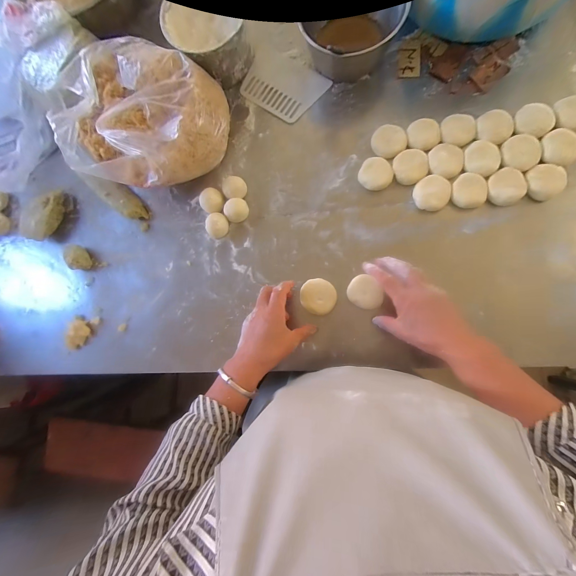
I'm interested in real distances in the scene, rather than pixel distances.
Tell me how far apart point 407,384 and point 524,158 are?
439 millimetres

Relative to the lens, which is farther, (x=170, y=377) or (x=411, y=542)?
(x=170, y=377)

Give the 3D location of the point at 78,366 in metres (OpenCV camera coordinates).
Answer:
(-0.415, 0.155, 0.517)

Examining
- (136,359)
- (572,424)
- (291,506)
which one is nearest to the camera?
(291,506)

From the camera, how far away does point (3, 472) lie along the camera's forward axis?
85.5 cm

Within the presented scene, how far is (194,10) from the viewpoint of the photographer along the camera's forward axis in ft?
1.57

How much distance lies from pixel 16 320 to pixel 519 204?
3.238 ft

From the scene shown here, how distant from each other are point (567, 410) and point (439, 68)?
1.879ft

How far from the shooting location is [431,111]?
0.48 m

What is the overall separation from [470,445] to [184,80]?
598 mm

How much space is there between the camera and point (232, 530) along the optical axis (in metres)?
0.18

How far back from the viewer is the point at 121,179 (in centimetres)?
46.2

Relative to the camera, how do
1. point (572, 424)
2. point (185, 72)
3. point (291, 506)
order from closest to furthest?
point (291, 506), point (572, 424), point (185, 72)

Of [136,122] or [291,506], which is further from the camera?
[136,122]

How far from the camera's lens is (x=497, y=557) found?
142 millimetres

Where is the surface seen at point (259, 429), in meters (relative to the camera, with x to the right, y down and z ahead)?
(-0.029, 0.143, 0.263)

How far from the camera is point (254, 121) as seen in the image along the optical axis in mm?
522

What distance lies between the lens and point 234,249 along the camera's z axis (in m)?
0.51

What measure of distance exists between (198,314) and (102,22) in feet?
2.07

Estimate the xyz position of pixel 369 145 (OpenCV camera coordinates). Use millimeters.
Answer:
(152, -265, 485)

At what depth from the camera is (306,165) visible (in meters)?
0.50

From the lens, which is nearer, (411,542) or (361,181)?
(411,542)

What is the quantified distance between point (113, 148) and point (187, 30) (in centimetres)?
25.4
